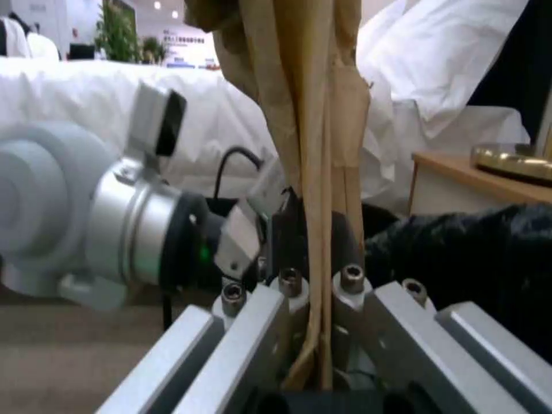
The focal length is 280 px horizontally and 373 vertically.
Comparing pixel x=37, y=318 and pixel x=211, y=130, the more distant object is pixel x=37, y=318.
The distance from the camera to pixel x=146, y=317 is 84 centimetres.
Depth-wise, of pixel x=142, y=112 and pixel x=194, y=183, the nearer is pixel x=142, y=112.
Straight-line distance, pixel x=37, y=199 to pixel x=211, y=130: 47 centimetres.
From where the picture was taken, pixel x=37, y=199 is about 19 centimetres away.
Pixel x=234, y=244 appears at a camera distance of 21 centimetres.
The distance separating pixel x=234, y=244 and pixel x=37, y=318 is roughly 95 centimetres.
